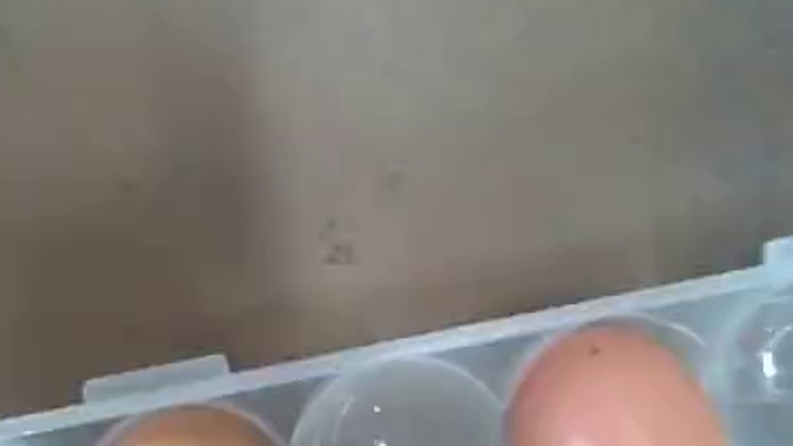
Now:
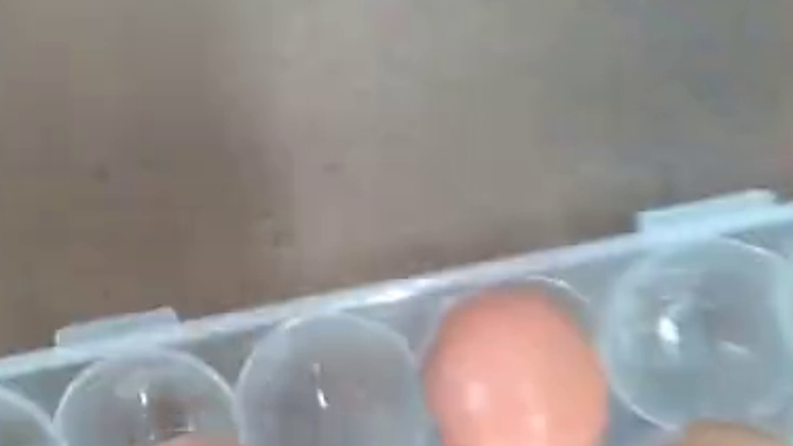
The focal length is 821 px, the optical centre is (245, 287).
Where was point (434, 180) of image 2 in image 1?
[510, 197]
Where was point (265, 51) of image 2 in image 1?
[319, 47]
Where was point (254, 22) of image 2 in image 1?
[307, 12]
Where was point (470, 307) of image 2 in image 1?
[566, 351]
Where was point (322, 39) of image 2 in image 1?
[385, 33]
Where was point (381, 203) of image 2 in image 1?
[449, 223]
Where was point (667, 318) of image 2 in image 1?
[776, 355]
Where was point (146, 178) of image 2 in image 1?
[179, 195]
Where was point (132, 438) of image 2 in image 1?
out of view
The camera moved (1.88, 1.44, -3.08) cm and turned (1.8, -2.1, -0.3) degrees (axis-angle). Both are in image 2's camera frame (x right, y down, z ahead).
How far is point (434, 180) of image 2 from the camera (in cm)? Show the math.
In image 1: (510, 197)
Lens distortion: small
Corrected for the turn = (510, 197) rotated by (-1.8, 2.1, 0.3) degrees = (543, 224)
Shift in x = 543 − 434 = 109 px
Pixels from centre = 543 − 245 = 298 px
Depth = (focal length × move right − pixels from centre × move ahead) ÷ shift = (821 × 1.88 − 298 × (-3.08)) ÷ 109 = (1543.48 − (-917.84)) ÷ 109 = 2461.32 ÷ 109 = 22.6 cm
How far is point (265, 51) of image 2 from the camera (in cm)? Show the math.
In image 1: (319, 47)
Lens distortion: small
Corrected for the turn = (319, 47) rotated by (-1.8, 2.1, 0.3) degrees = (350, 74)
Shift in x = 350 − 265 = 85 px
Pixels from centre = 350 − 245 = 105 px
Depth = (focal length × move right − pixels from centre × move ahead) ÷ shift = (821 × 1.88 − 105 × (-3.08)) ÷ 85 = (1543.48 − (-323.4)) ÷ 85 = 1866.88 ÷ 85 = 22.0 cm
